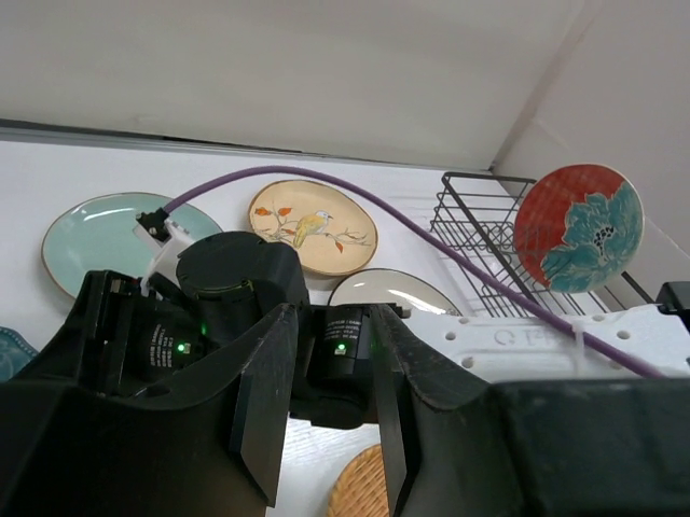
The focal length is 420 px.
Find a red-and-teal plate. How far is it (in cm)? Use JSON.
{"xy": [580, 218], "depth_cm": 68.4}
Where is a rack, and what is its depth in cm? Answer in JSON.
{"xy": [472, 221], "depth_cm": 66.6}
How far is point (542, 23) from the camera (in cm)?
80.2
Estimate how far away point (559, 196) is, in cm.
71.2
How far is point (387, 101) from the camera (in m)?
0.799
